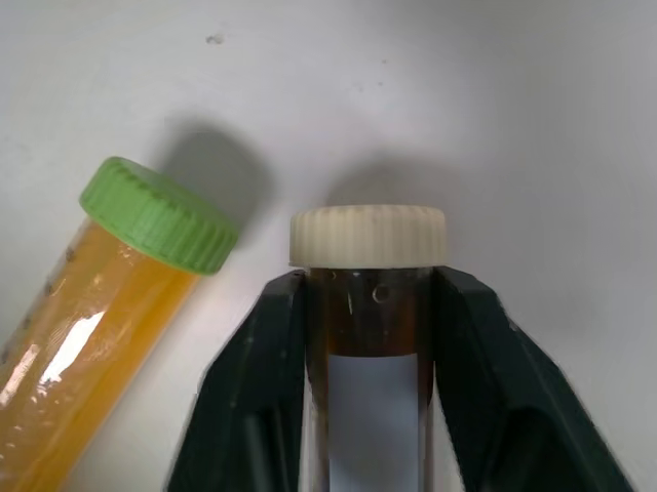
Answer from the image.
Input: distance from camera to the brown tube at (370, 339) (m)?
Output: 0.08 metres from the camera.
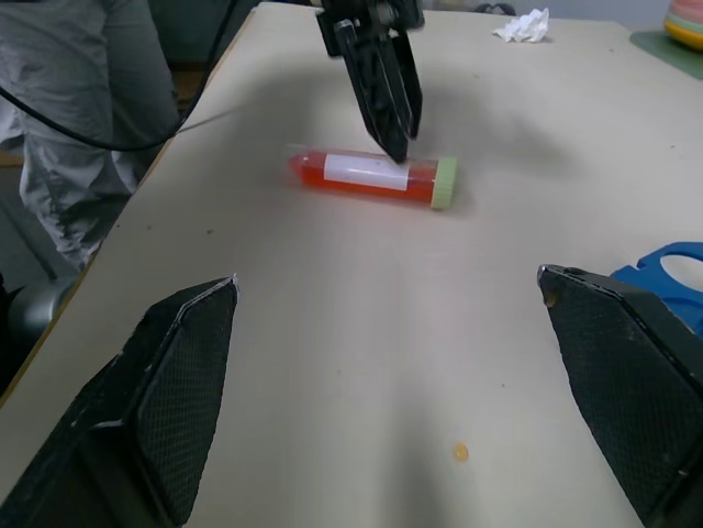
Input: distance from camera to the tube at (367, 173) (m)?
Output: 0.27 metres from the camera.
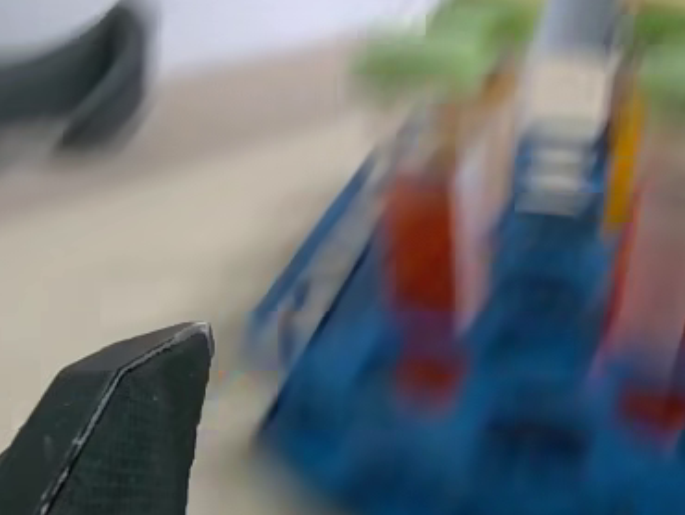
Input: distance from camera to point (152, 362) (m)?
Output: 0.08 metres from the camera.
